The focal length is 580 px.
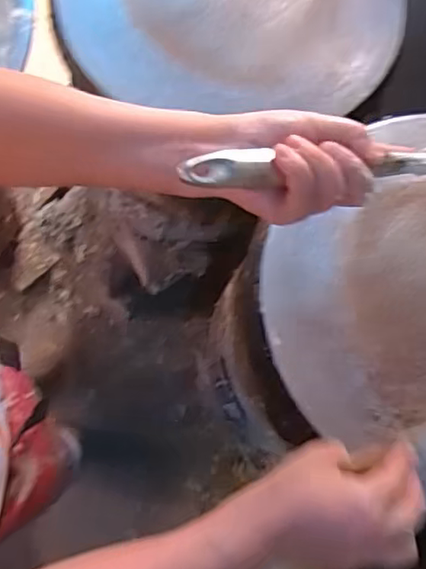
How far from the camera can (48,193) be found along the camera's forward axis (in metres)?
1.370

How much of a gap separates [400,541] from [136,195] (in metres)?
0.536

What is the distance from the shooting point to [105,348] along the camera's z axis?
139.9 centimetres

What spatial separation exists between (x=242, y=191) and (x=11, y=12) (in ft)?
1.733

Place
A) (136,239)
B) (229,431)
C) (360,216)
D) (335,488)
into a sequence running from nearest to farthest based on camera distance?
(335,488) < (360,216) < (136,239) < (229,431)

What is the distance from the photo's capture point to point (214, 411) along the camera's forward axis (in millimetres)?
1347

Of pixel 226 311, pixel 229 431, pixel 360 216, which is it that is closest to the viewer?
pixel 360 216

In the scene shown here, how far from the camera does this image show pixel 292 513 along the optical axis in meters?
0.421

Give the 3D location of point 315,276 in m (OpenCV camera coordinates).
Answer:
(0.095, -0.009, 0.555)

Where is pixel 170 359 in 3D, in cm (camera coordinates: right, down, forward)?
(-10.5, 17.8, 139.8)

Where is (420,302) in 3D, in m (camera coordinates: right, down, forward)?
(0.188, 0.015, 0.554)

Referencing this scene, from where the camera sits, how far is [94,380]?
1373 millimetres

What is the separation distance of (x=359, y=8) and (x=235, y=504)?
1.680 ft

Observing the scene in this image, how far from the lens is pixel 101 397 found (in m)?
1.359

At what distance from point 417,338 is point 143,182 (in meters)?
0.298

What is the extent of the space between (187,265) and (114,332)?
0.504 meters

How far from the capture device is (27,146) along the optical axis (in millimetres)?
391

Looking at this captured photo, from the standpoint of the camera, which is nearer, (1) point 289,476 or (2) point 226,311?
(1) point 289,476

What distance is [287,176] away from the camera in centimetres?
36.7

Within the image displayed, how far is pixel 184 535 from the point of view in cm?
40.9

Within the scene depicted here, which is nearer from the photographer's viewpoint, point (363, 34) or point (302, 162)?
point (302, 162)

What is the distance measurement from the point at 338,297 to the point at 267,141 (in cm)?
21.9

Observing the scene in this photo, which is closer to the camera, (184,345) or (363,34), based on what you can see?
(363,34)
